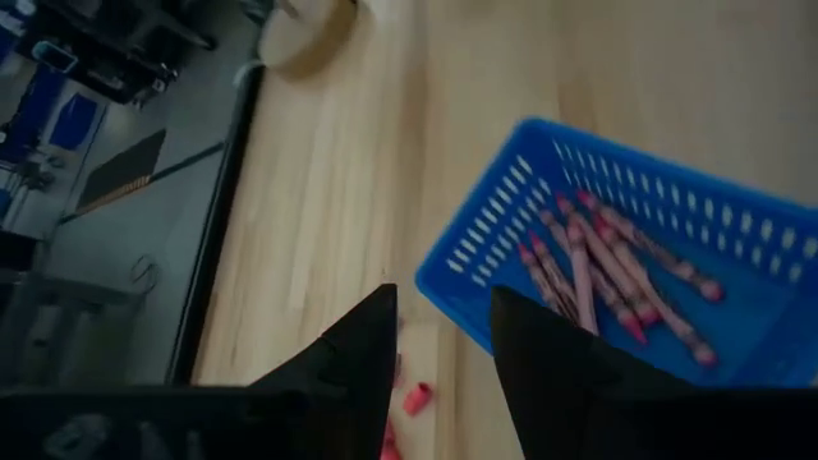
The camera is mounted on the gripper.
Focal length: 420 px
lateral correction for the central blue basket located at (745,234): right
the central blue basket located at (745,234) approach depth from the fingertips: 7 cm
